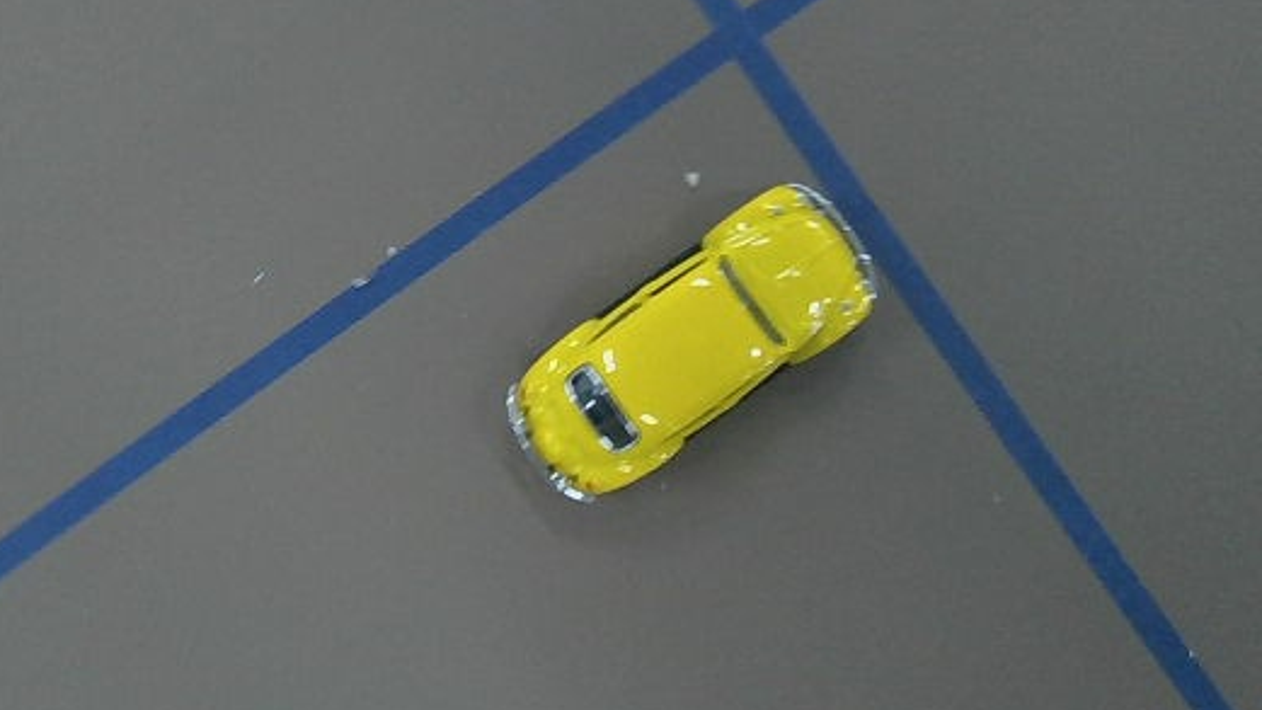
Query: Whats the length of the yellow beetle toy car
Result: about 10.8 centimeters
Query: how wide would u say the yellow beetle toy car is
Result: about 4.0 centimeters
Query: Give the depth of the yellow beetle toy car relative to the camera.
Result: about 29.8 centimeters
